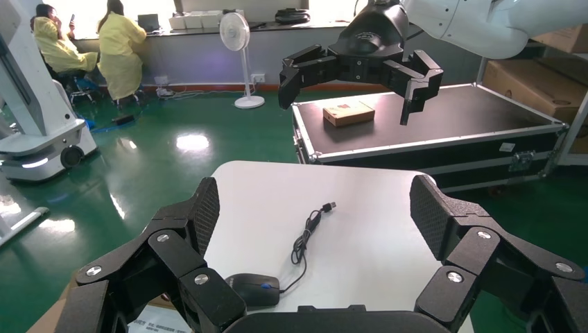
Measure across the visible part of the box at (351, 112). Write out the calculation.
Real span ≈ 26.1 cm
Edge pixels: (324, 118), (372, 109)
Span in pixels = √((372 − 324)² + (118 − 109)²) = 49 px
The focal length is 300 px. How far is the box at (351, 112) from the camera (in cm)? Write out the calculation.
Depth = focal length × real span / span in pixels = 300 × 26.1 / 49 = 159.8 cm
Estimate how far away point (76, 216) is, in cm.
164.2
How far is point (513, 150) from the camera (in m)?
1.50
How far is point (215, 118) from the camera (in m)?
2.78
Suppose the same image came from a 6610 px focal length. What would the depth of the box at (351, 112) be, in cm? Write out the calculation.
Depth = focal length × real span / span in pixels = 6610 × 26.1 / 49 = 3520.8 cm
